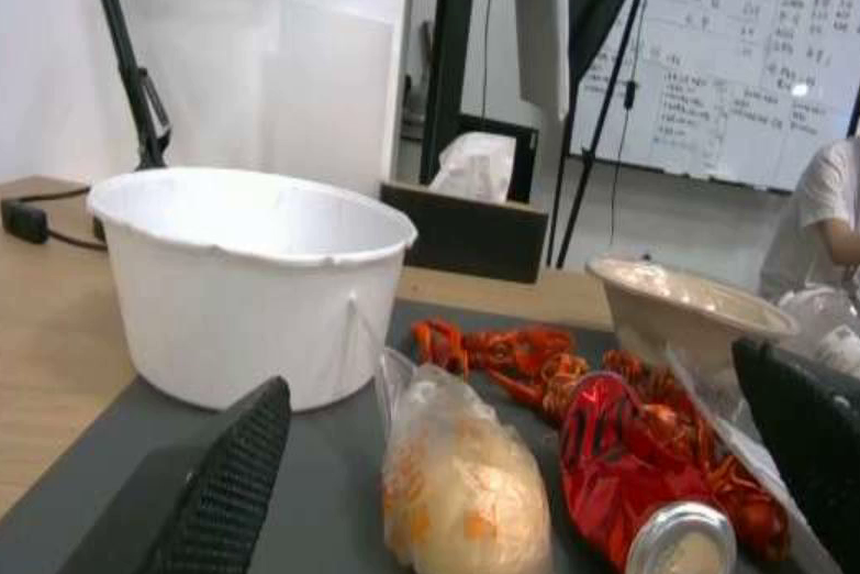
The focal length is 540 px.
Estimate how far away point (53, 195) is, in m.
0.64
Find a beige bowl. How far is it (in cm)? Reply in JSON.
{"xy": [692, 313], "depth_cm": 48.8}
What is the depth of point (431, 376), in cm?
28.9
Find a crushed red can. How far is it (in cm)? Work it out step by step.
Location: (640, 503)
Opposite edges: (583, 536), (690, 463)
Size in the image = √((690 - 583)² + (536 - 463)²) = 130 px
True size ≈ 6.9 cm
Distance from the camera = focal length · true size / size in the image = 540 · 6.9 / 130 = 28.7 cm
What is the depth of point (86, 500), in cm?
27.0
